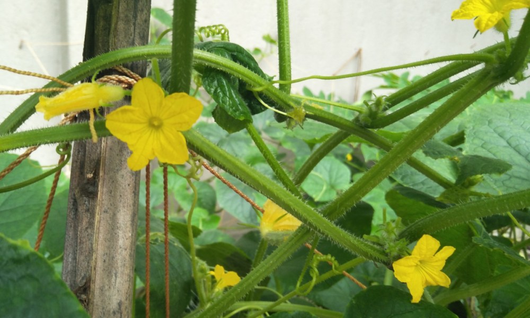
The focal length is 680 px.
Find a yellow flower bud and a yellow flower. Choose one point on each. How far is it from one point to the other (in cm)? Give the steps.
Yellow flower bud: pixel (79, 98), depth ≈ 32.3 cm
Yellow flower: pixel (155, 124), depth ≈ 30.6 cm
Offset in the image plane ≈ 4.1 cm
Depth offset = 32.3 - 30.6 = 1.7 cm
Straight-line distance = sqrt(offset in the image plane^2 + depth offset^2) = sqrt(4.1^2 + 1.7^2) = 4.4 cm
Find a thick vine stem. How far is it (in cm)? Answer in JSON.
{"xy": [282, 197], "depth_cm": 34.7}
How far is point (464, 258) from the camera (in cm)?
45.1
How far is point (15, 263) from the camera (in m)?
0.292
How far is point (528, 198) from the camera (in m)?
0.353
